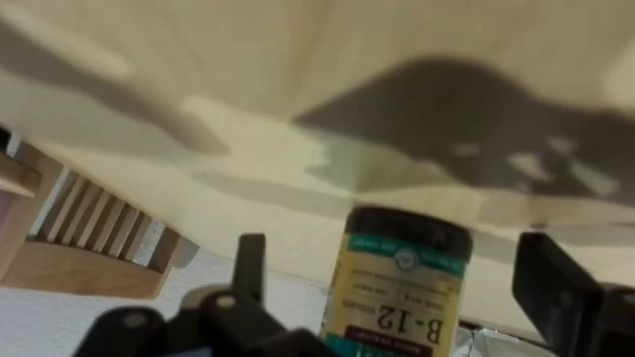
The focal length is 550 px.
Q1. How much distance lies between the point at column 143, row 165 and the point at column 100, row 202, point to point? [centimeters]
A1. 49.8 centimetres

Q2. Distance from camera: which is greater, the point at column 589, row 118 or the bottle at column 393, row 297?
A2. the bottle at column 393, row 297

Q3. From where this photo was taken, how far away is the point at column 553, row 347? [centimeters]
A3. 14.5 centimetres

